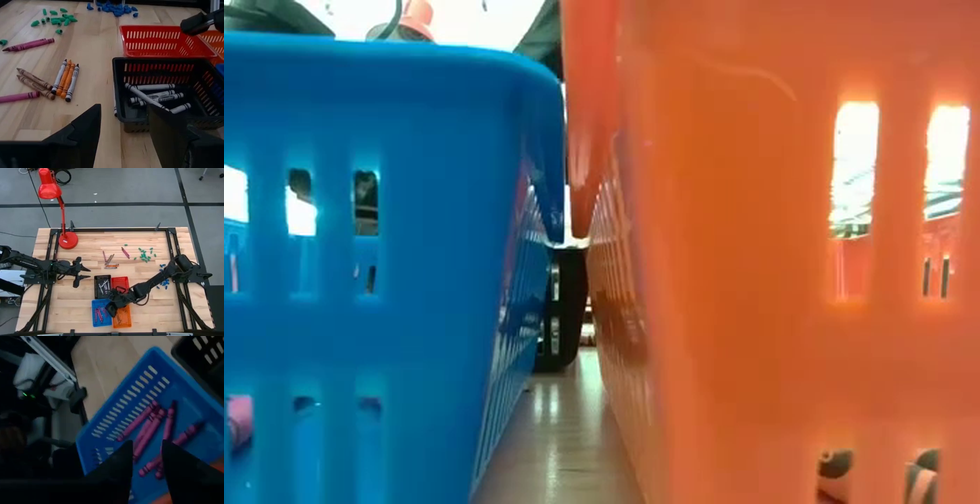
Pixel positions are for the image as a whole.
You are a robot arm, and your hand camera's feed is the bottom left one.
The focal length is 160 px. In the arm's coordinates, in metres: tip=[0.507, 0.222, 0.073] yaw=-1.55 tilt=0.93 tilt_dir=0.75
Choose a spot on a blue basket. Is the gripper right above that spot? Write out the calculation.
Blue basket: at (180, 393)
Going straight down, the gripper lands at: (191, 450)
Gap right in the image ≈ -0.006 m
Gap up in the image ≈ 0.064 m
Image right, in the arm's axes = (cos(yaw), sin(yaw)) = (cos(-1.55), sin(-1.55)) = (0.021, -1.000)
Image up, in the arm's axes = (-sin(yaw), cos(yaw)) = (1.000, 0.021)
Move = gap right × image right + gap up × image up = -0.006 × (0.021, -1.000) + 0.064 × (1.000, 0.021) = (0.064, 0.007) m
Target = tip + move = (0.507, 0.222) + (0.064, 0.007) = (0.571, 0.229) m
Length of the move = √(0.064² + 0.007²) = 0.064 m
Lined up (within 0.02 m)? 0.064 ≥ 0.02, so no
